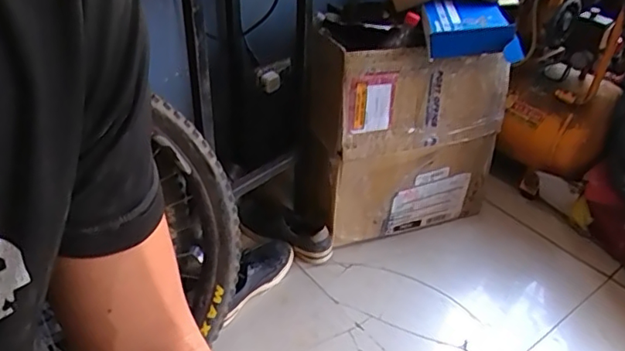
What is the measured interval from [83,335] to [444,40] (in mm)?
901

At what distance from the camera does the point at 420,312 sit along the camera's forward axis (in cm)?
121.4

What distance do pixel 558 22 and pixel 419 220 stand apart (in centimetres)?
58.8

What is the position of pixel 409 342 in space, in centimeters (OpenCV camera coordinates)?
(20.5, 35.3, 115.2)

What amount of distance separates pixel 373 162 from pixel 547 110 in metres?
0.47

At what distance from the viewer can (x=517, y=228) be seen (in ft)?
4.75

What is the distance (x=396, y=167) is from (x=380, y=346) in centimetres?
39.5

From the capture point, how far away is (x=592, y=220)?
1.39 m

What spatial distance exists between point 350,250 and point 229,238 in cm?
40.6

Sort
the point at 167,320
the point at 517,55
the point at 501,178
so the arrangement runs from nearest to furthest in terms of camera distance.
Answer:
the point at 167,320 → the point at 517,55 → the point at 501,178

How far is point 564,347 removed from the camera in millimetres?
1160

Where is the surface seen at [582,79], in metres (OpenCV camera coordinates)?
(0.664, -0.237, 1.341)

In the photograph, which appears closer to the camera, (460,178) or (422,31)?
(422,31)

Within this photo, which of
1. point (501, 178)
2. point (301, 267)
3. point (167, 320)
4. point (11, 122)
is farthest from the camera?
point (501, 178)

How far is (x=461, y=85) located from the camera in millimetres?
1215

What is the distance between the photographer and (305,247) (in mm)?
1291

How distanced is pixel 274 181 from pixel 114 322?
3.732ft

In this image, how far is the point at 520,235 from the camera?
1.44 m

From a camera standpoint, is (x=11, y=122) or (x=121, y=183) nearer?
(x=11, y=122)

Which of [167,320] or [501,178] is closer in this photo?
[167,320]

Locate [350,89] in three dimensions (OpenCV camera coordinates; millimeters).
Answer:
(77, -177, 1119)

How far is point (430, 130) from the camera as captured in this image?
4.045ft

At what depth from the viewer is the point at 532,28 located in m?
1.36
